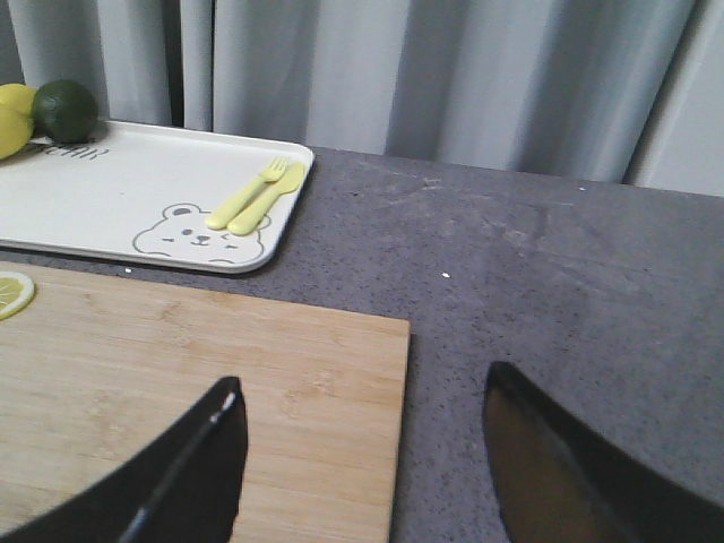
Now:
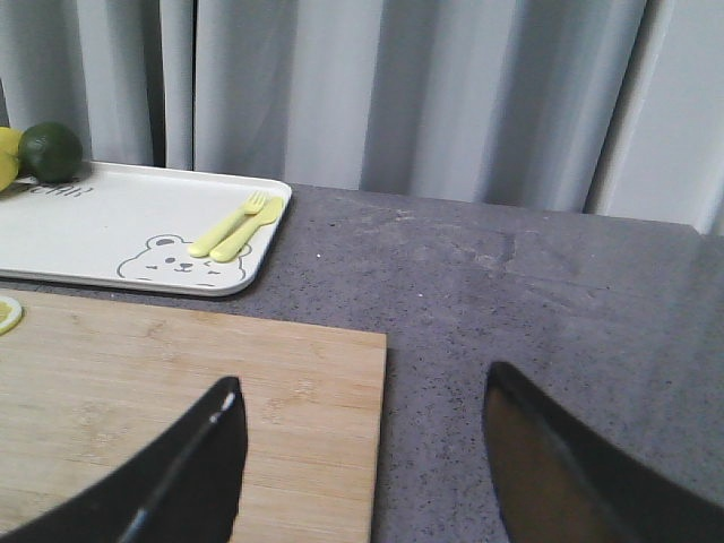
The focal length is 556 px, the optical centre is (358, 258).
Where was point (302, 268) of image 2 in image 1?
[323, 243]
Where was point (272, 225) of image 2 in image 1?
[292, 194]
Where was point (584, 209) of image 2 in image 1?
[624, 179]
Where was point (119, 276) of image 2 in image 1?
[134, 249]
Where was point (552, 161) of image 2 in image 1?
[592, 126]
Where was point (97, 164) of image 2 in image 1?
[114, 123]
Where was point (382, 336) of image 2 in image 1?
[405, 323]
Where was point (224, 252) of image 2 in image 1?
[242, 224]
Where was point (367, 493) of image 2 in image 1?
[385, 499]
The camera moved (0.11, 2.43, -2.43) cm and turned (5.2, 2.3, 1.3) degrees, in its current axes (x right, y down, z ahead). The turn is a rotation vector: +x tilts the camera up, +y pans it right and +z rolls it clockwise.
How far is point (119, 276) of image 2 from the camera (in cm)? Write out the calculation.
Same point in image 1: (134, 249)
Lens distortion: small
Without the rotation = (134, 249) rotated by (-5.2, -2.3, -1.3) degrees = (107, 305)
Shift in y = 305 - 276 = 29 px
Pixels from centre = 305 - 258 = 47 px
Depth = (focal length * move down - pixels from centre * move ahead) / shift = (556 * 2.43 - 47 * (-2.43)) / 29 = (1351.08 - (-114.21)) / 29 = 1465.29 / 29 = 50.5 cm
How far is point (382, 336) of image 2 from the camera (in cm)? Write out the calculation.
Same point in image 1: (405, 323)
Lens distortion: small
Without the rotation = (405, 323) rotated by (-5.2, -2.3, -1.3) degrees = (385, 374)
Shift in y = 374 - 336 = 38 px
Pixels from centre = 374 - 258 = 116 px
Depth = (focal length * move down - pixels from centre * move ahead) / shift = (556 * 2.43 - 116 * (-2.43)) / 38 = (1351.08 - (-281.88)) / 38 = 1632.96 / 38 = 43.0 cm
